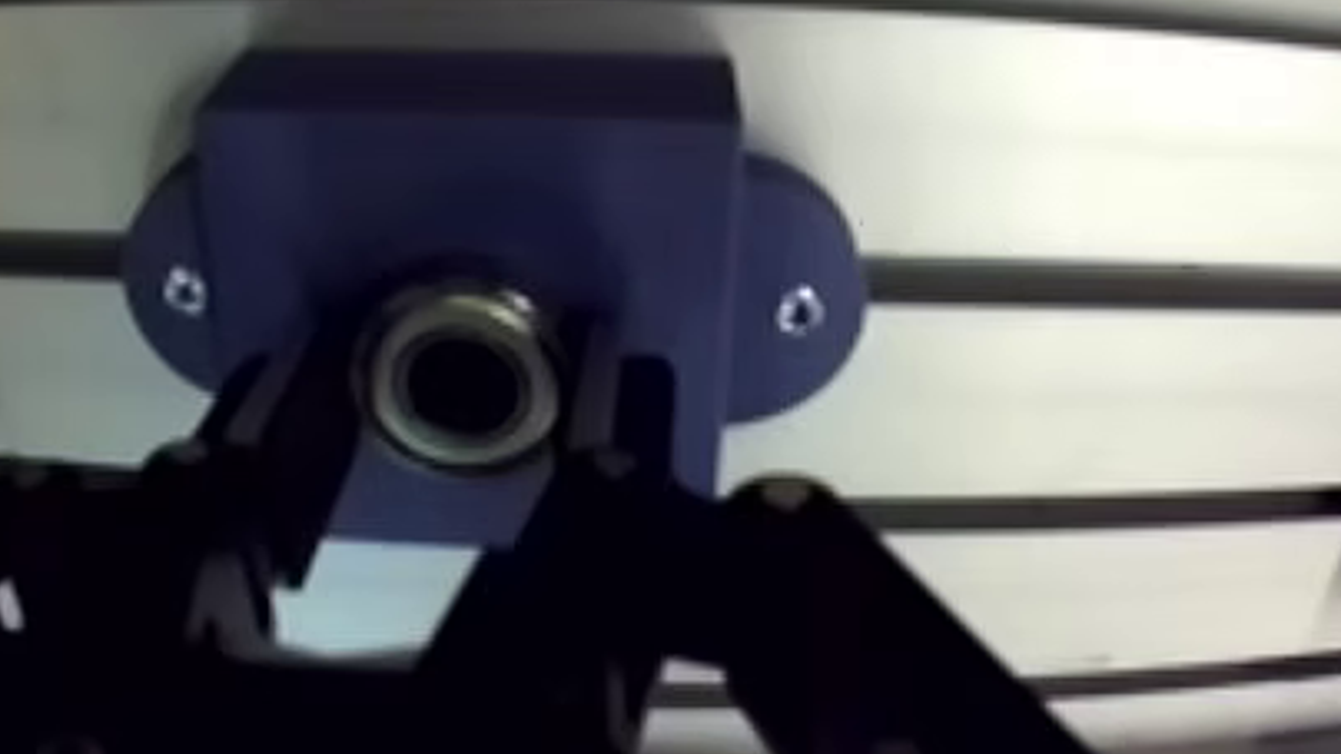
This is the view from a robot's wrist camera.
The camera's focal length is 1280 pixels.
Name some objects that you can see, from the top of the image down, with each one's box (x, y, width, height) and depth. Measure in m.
1. dark blue mounting block: [123, 53, 743, 488], 0.170 m
2. silver metal ring: [355, 282, 206, 190], 0.177 m

